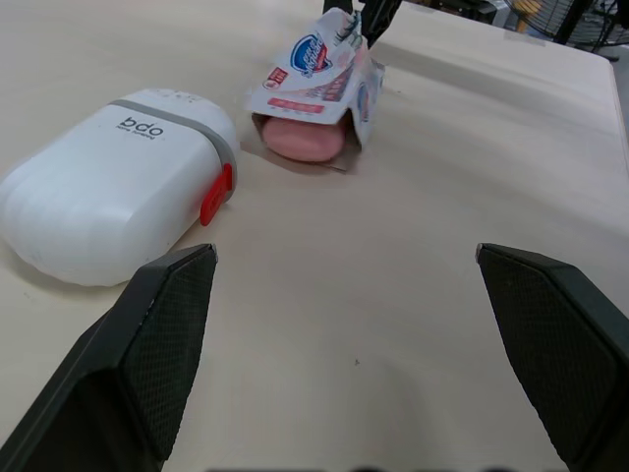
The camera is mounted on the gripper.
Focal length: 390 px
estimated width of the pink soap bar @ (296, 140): 0.022 m
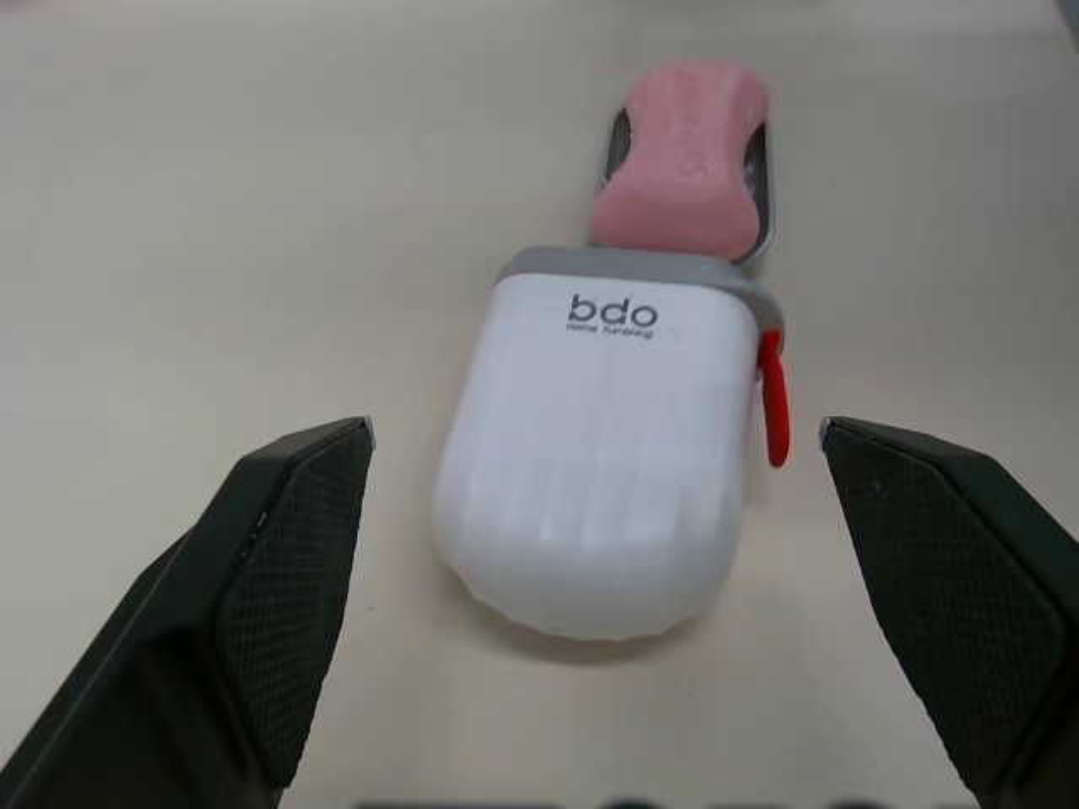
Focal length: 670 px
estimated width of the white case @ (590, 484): 0.059 m
